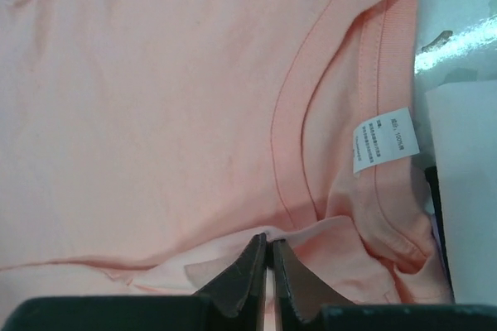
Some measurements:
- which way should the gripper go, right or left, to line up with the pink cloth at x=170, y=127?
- left
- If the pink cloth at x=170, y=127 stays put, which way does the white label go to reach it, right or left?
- left
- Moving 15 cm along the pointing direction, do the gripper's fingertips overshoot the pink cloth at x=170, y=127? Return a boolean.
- true
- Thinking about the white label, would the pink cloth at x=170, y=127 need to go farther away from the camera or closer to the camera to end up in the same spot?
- closer
